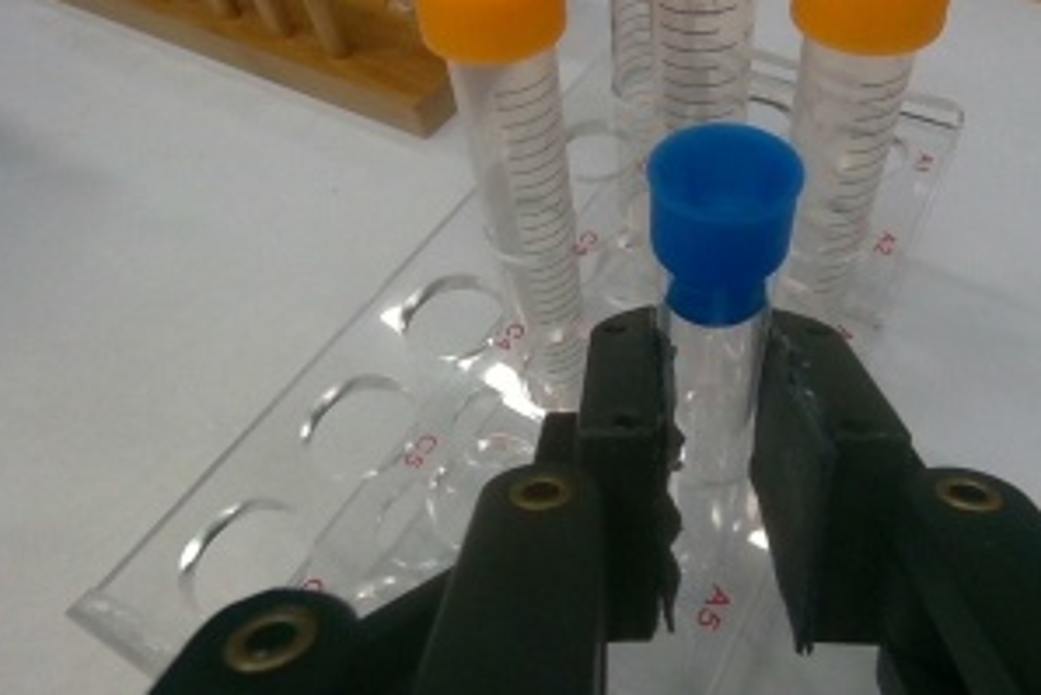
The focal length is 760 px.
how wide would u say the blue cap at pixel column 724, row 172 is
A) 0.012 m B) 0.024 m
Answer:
A
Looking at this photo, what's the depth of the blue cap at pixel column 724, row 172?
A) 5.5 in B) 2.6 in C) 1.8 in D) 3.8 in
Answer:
B
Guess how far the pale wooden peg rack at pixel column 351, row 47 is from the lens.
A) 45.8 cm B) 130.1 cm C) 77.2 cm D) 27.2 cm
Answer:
D
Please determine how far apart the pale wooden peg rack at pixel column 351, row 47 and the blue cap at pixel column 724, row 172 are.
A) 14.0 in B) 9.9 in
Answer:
B
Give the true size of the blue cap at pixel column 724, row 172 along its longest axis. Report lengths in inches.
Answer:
0.7 in
